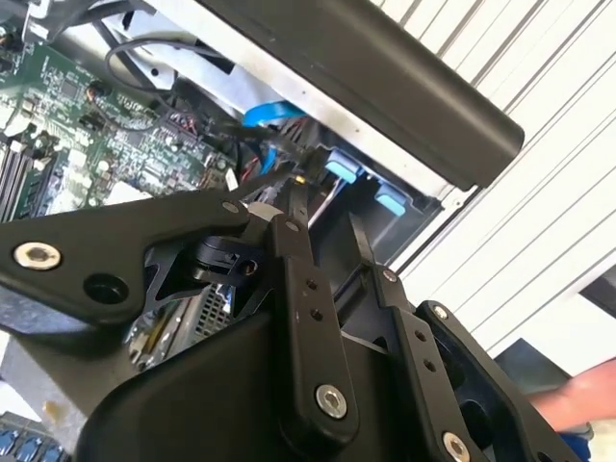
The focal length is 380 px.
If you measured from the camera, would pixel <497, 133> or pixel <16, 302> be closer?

Pixel <16, 302>.

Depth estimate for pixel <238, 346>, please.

0.079 m.

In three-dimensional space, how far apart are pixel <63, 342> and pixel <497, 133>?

0.176 m.

